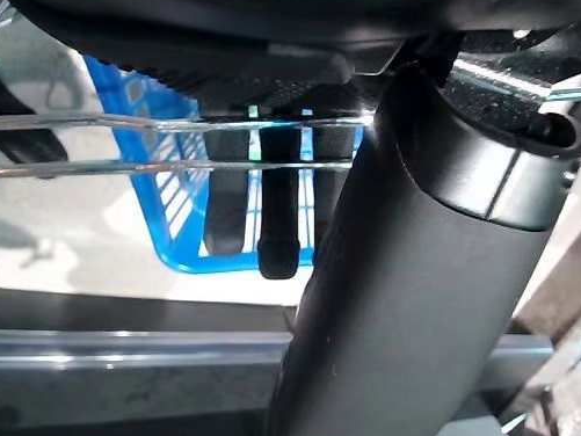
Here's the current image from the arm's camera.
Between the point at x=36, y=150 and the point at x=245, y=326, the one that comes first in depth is the point at x=36, y=150.
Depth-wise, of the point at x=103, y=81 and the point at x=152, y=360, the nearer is the point at x=103, y=81.
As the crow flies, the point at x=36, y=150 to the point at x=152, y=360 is 14 in.
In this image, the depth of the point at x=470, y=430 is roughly 42 in.
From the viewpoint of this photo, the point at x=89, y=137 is 21 in away.
